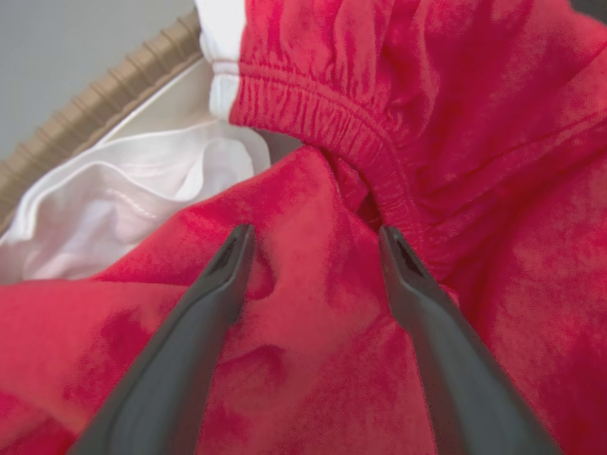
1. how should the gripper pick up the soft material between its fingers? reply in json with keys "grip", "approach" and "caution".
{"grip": "pinch a raised fold between the two fingers", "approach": "come down over the fold with the fingers open, then close and lift slowly", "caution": "it's loose and floppy, so it may drag nearby fabric along with it"}
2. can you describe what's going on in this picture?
a two-fingered gripper is reaching down over a heap of soft, bright red fabric, with a gathered, elastic-looking edge near the top. some white fabric sits off to the left, next to a tan ridged rim that looks like the edge of a basket. the gripper's fingers are dark, blurry and open.
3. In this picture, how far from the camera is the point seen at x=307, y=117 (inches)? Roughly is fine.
~4 inches.
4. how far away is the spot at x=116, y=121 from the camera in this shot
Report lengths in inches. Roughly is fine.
~4 inches.
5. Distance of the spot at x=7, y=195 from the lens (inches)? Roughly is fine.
~3 inches.
